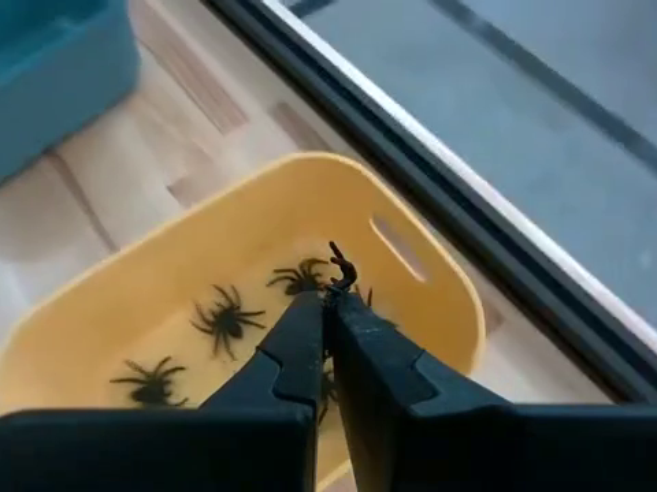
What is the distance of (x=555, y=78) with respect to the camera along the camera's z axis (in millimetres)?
1194

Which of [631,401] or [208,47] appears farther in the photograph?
[208,47]

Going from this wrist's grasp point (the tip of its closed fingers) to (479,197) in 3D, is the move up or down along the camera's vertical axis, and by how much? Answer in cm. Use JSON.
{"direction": "up", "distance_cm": 4.1}

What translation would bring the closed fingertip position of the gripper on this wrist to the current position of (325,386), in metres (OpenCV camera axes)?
(-0.003, 0.041, 0.077)

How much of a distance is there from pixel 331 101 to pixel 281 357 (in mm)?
196

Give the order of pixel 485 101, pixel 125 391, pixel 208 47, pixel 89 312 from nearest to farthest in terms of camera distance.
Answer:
pixel 89 312, pixel 125 391, pixel 208 47, pixel 485 101

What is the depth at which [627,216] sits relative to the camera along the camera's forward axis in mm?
1030

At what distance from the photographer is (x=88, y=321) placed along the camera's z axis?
165 mm

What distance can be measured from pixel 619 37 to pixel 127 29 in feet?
4.746

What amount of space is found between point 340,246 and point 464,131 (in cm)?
98.0

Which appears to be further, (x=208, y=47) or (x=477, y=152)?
(x=477, y=152)

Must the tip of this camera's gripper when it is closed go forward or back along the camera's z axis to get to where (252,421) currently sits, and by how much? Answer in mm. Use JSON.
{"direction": "back", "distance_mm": 75}

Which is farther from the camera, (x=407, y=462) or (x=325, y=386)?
(x=325, y=386)

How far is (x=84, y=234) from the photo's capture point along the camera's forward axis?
8.71 inches

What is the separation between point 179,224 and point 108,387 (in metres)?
0.083

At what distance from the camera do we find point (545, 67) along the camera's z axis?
120.8 centimetres

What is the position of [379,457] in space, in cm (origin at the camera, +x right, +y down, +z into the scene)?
(0.8, 3.4, 7.2)

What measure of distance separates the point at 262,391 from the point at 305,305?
0.036 metres

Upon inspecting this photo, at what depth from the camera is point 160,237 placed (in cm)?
16.0

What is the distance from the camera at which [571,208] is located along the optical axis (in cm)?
102.8

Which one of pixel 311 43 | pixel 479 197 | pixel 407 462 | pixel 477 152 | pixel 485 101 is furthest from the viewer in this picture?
pixel 485 101

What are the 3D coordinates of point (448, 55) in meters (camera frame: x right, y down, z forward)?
(0.318, -0.511, 1.211)

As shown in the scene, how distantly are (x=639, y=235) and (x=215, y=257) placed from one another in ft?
3.579

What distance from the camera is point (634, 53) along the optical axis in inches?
48.93

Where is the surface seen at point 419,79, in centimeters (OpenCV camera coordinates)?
(23.3, -43.0, 116.7)

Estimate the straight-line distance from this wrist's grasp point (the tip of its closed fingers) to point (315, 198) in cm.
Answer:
9.3

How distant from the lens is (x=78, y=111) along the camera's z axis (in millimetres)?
233
